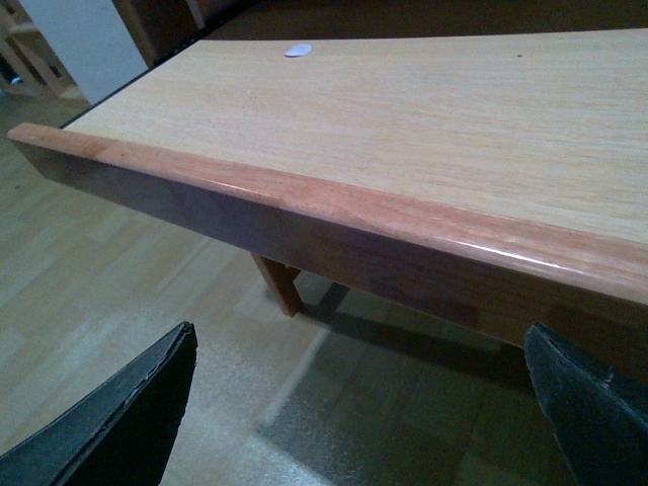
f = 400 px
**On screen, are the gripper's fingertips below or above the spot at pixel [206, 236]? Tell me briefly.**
In the shot, the gripper's fingertips are below the spot at pixel [206, 236].

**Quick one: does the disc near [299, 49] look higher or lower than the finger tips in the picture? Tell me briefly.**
The disc near [299, 49] is higher in the picture.

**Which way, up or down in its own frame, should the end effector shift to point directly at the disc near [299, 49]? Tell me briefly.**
It's up in the gripper's frame.

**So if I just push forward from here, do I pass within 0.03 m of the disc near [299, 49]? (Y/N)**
N

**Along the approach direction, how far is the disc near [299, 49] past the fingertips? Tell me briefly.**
Around 0.309 m forward.

